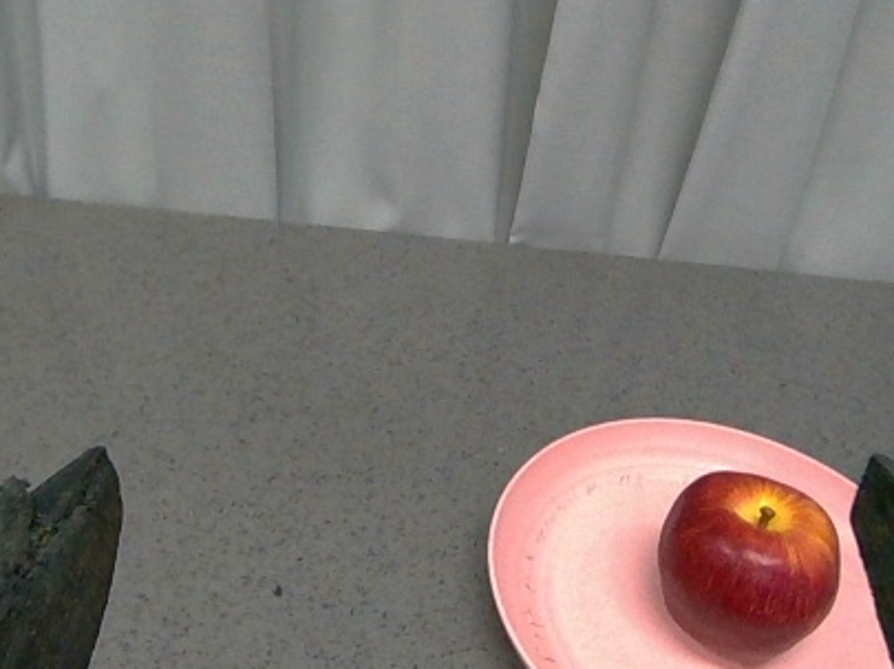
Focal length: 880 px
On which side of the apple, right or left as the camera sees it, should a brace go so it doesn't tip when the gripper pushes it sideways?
right
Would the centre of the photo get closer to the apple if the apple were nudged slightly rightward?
no
